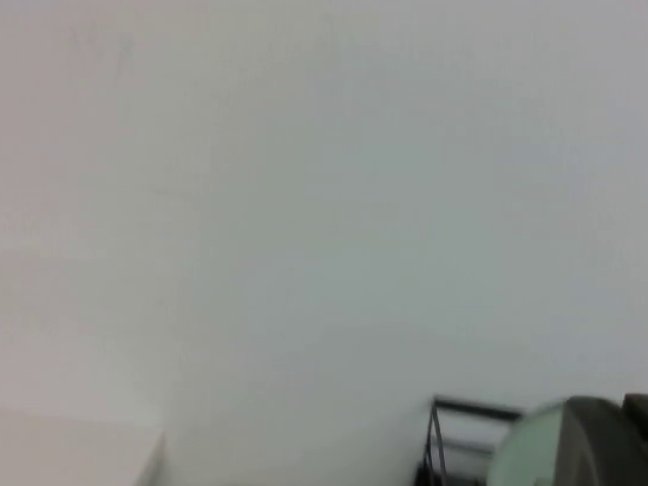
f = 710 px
depth from camera for the point at (1,58)
(Unit: inches)
29.4

What depth would a depth sensor at the camera report for the point at (413,177) (inches)?
29.9

How far is the point at (609,17) from me, looking through this camera (inches)?
27.2

What's the distance between the point at (155,181) and the point at (137,381) (inches)?
9.6

